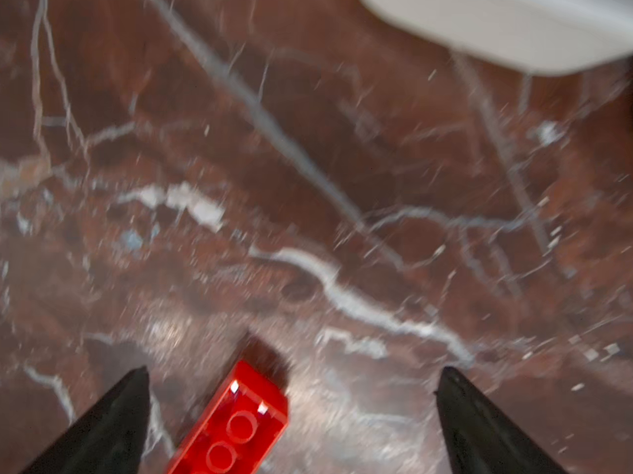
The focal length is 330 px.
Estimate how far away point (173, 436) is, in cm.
17.3
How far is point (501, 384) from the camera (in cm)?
17.2
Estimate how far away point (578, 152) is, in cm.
17.0
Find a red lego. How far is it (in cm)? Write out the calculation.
Location: (239, 428)
Opposite edges: (195, 426), (257, 468)
Size in the image = sqrt((257 - 195)^2 + (468 - 426)^2) = 75 px
True size: about 3.4 cm
Depth = focal length * true size / size in the image = 330 * 3.4 / 75 = 15.0 cm
